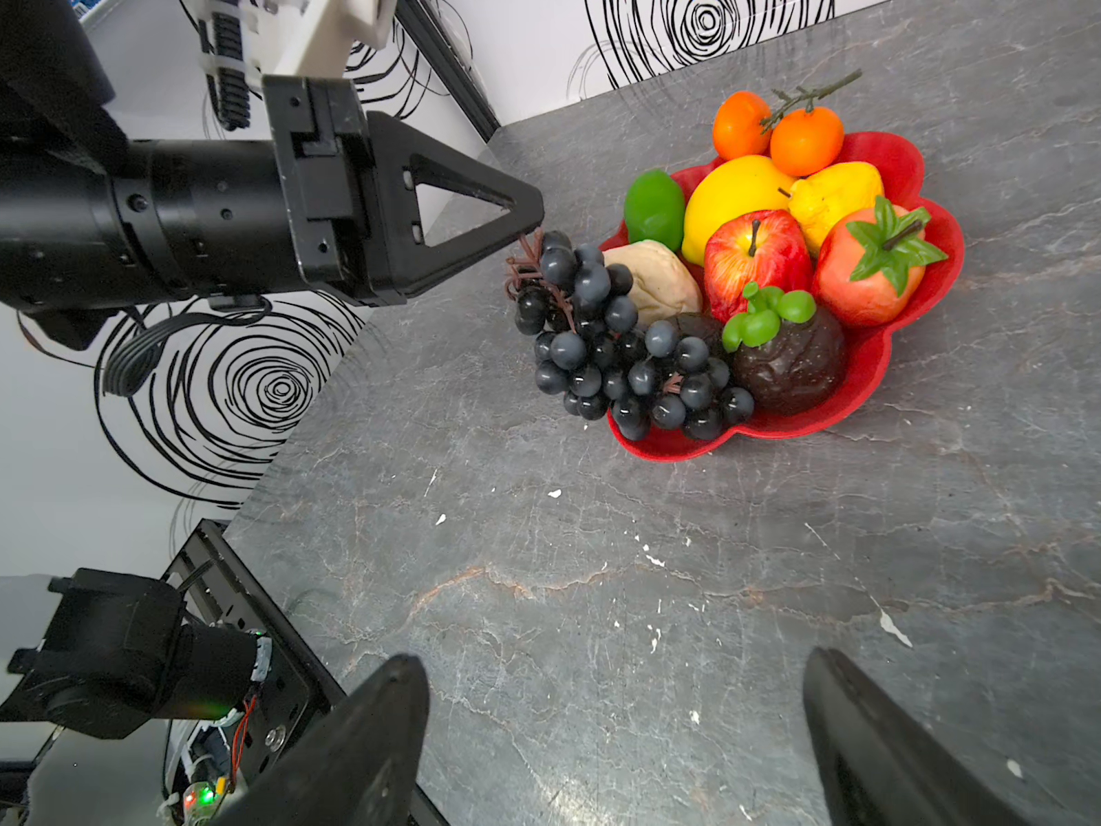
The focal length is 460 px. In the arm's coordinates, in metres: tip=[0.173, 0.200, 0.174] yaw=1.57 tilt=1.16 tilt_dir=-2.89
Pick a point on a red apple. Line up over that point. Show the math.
Red apple: at (754, 248)
Going straight down, the gripper lands at: (788, 722)
Offset right in the picture ≈ 0.045 m (as if seen from straight overhead; perspective puts the point's pixel left of the landing spot)
Offset up in the picture ≈ 0.218 m
Picture right, in the arm's axes = (cos(yaw), sin(yaw)) = (cos(1.57), sin(1.57)) = (0.001, 1.000)
Picture up, in the arm's axes = (-sin(yaw), cos(yaw)) = (-1.000, 0.001)
Move = offset right × picture right + offset up × picture up = 0.045 × (0.001, 1.000) + 0.218 × (-1.000, 0.001) = (-0.218, 0.045) m
Target = tip + move = (0.173, 0.200) + (-0.218, 0.045) = (-0.045, 0.245) m
Length of the move = √((-0.218)² + 0.045²) = 0.223 m
Lined up already (within 0.02 m)? 0.223 ≥ 0.02, so no
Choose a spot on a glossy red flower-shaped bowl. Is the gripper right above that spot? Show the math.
Glossy red flower-shaped bowl: at (887, 150)
Going straight down, the gripper lands at: (788, 722)
Offset right in the picture ≈ 0.133 m
Offset up in the picture ≈ 0.273 m
Picture right, in the arm's axes = (cos(yaw), sin(yaw)) = (cos(1.57), sin(1.57)) = (0.001, 1.000)
Picture up, in the arm's axes = (-sin(yaw), cos(yaw)) = (-1.000, 0.001)
Move = offset right × picture right + offset up × picture up = 0.133 × (0.001, 1.000) + 0.273 × (-1.000, 0.001) = (-0.273, 0.133) m
Target = tip + move = (0.173, 0.200) + (-0.273, 0.133) = (-0.100, 0.333) m
Length of the move = √((-0.273)² + 0.133²) = 0.304 m
Lined up (within 0.02 m)? 0.304 ≥ 0.02, so no
